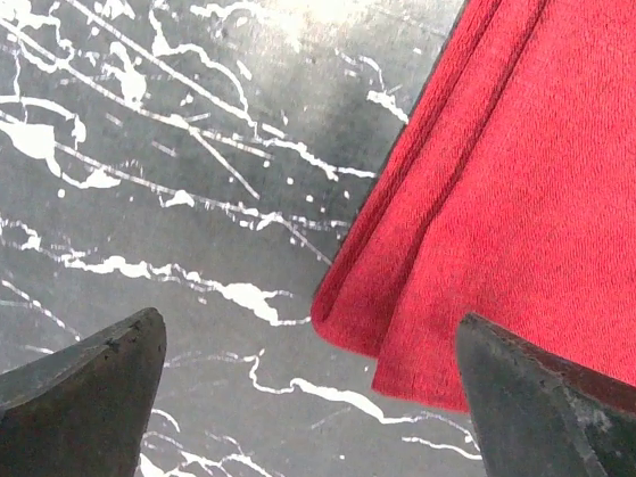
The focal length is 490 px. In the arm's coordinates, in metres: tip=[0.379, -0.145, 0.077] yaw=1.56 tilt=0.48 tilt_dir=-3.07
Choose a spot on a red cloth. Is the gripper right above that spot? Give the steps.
Red cloth: at (585, 210)
Going straight down, the gripper lands at: (316, 245)
Error right in the picture ≈ 0.103 m
Error up in the picture ≈ 0.020 m
Picture right, in the arm's axes = (cos(yaw), sin(yaw)) = (cos(1.56), sin(1.56)) = (0.011, 1.000)
Picture up, in the arm's axes = (-sin(yaw), cos(yaw)) = (-1.000, 0.011)
Move = error right × picture right + error up × picture up = 0.103 × (0.011, 1.000) + 0.020 × (-1.000, 0.011) = (-0.019, 0.103) m
Goal = tip + move = (0.379, -0.145) + (-0.019, 0.103) = (0.360, -0.042) m
Length of the move = √((-0.019)² + 0.103²) = 0.105 m
Lined up (within 0.02 m)? 0.105 ≥ 0.02, so no
